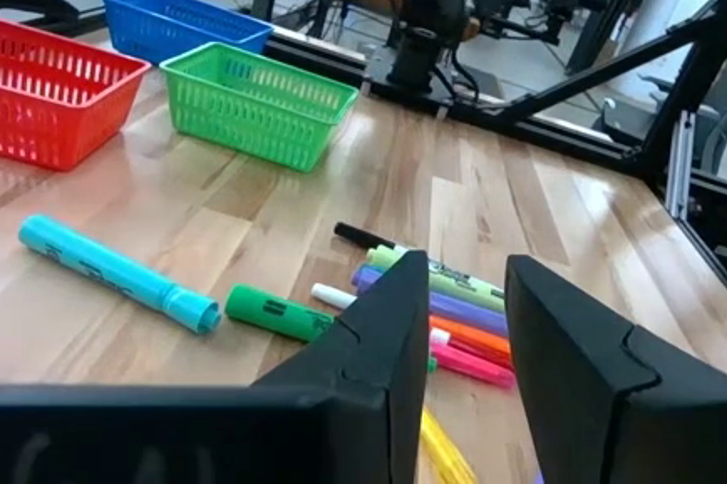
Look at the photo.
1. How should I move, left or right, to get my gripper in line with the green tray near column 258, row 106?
Left.
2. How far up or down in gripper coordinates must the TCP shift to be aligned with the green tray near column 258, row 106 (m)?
0.035m down.
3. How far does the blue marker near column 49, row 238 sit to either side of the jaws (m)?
0.223m to the left.
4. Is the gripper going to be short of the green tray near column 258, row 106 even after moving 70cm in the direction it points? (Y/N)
N.
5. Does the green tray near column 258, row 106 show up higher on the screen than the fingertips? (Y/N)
Y.
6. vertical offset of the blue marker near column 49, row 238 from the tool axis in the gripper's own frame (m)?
0.074m down.
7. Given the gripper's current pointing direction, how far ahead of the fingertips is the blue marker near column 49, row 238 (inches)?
6.9in.
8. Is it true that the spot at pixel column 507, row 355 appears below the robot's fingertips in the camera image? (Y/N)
Y.
